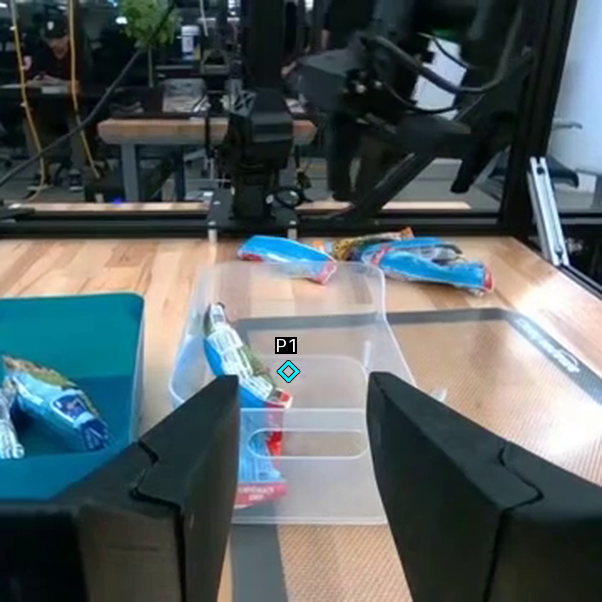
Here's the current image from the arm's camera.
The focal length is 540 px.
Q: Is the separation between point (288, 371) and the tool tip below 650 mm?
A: yep
